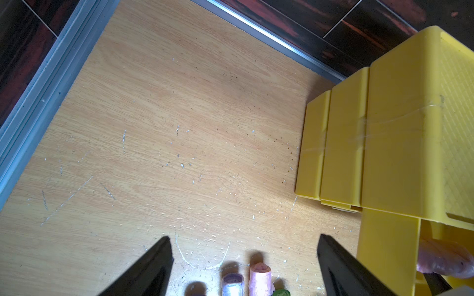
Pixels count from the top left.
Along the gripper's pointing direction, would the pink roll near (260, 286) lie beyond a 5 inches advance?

no

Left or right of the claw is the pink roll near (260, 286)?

right

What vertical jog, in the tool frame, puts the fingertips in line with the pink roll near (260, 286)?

down 9.3 inches

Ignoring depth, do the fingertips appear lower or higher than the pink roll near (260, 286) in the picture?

higher

